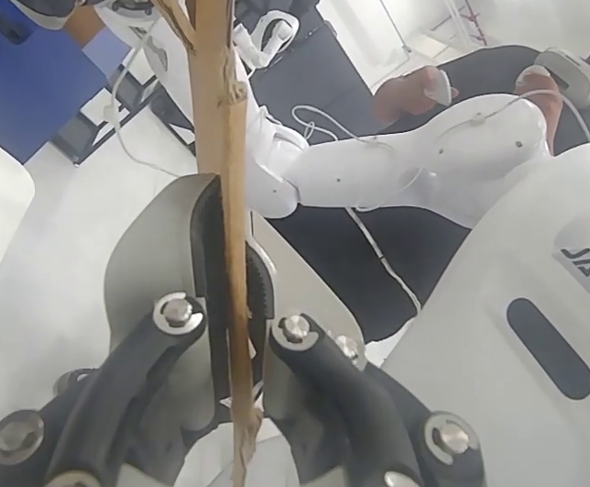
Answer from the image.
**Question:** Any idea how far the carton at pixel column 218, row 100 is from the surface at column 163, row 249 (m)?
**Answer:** roughly 0.04 m

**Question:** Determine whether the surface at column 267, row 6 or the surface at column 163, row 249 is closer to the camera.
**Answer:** the surface at column 163, row 249

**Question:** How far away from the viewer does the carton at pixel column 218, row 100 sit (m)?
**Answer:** roughly 0.11 m

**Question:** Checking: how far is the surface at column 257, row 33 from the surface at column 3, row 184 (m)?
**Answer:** roughly 3.02 m

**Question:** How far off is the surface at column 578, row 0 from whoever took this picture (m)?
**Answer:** roughly 4.98 m

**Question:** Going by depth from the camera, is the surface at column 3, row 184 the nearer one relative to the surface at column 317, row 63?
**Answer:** yes

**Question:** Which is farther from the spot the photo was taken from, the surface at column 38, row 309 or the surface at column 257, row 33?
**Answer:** the surface at column 257, row 33

